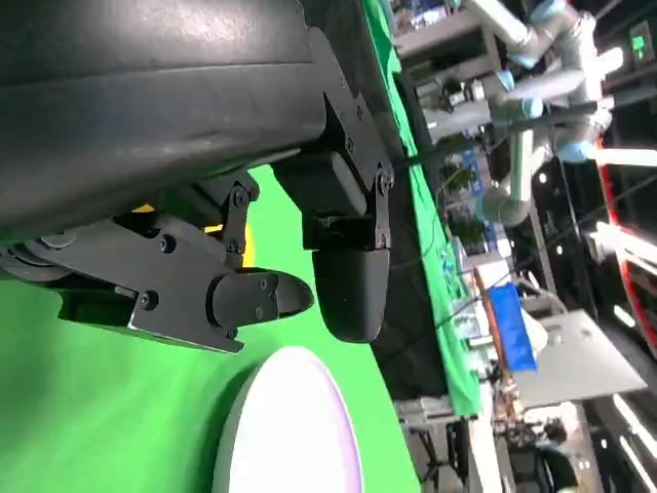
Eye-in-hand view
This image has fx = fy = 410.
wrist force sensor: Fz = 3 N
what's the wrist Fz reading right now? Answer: The wrist force sensor reads 3 N on Fz.
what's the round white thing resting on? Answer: the table covering
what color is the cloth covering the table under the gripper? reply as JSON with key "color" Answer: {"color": "green"}
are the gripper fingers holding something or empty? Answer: empty
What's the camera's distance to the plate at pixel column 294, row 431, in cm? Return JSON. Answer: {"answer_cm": 31.3}
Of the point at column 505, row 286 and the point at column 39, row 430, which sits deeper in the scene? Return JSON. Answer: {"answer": "point at column 505, row 286"}
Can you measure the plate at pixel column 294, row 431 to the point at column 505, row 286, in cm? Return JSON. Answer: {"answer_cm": 97.6}
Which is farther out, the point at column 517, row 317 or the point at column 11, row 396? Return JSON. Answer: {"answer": "point at column 517, row 317"}
